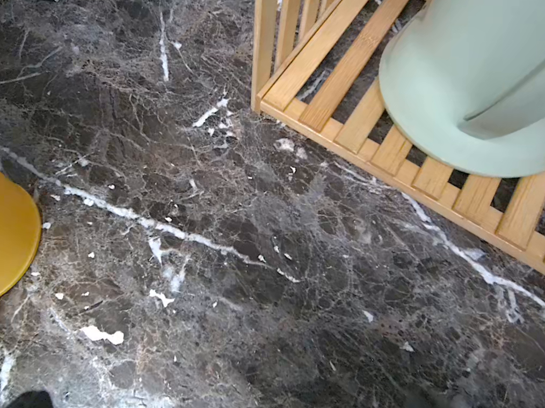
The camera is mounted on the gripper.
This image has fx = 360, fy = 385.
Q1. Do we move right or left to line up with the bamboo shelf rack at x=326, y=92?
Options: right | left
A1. right

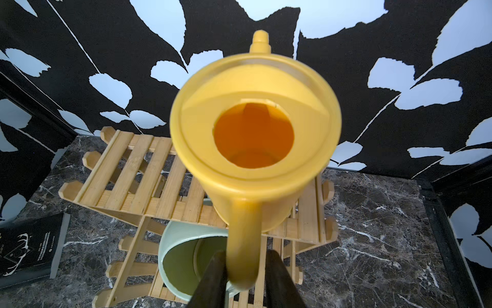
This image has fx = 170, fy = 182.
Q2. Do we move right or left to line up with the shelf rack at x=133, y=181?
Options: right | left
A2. left

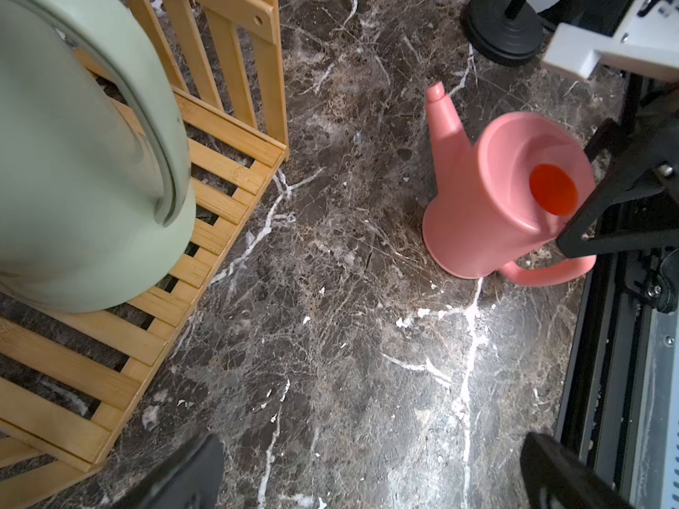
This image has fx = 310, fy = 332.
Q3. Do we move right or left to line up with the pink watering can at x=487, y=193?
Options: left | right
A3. right

